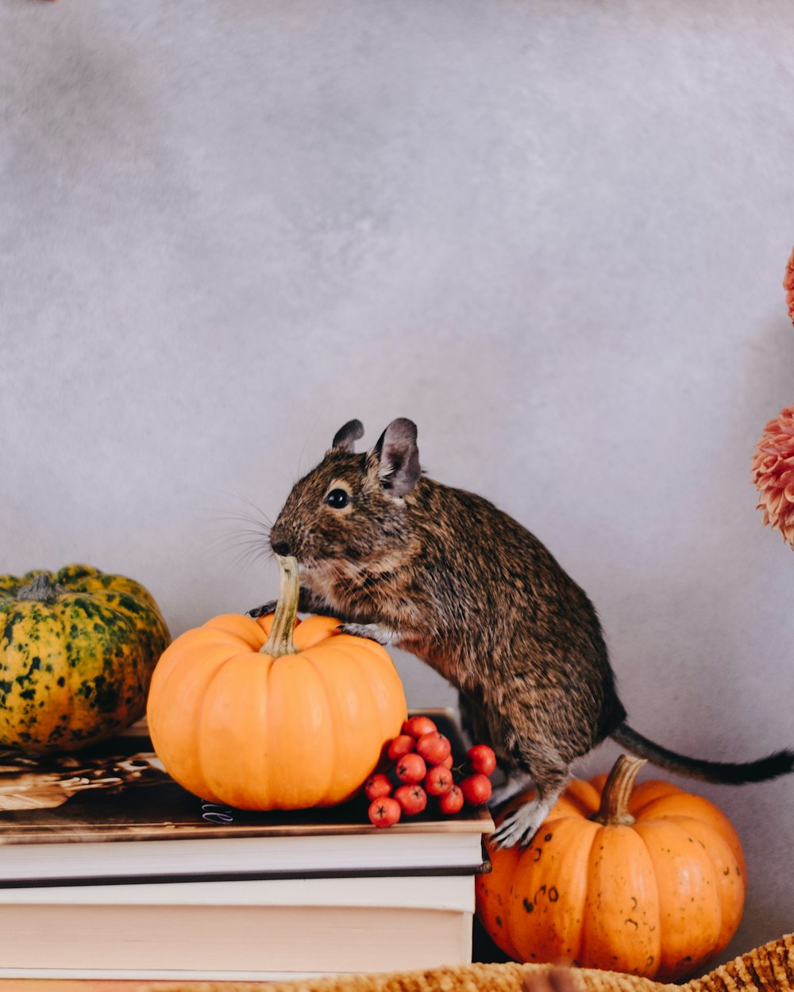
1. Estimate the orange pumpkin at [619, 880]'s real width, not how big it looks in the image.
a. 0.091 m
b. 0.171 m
a
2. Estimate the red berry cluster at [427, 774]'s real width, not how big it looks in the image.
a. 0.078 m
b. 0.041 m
b
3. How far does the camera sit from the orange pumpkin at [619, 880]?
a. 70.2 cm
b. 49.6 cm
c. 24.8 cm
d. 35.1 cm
d
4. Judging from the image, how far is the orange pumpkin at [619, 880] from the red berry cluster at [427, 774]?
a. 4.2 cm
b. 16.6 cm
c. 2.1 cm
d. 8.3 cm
d
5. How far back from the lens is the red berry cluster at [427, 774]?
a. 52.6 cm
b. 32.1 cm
b
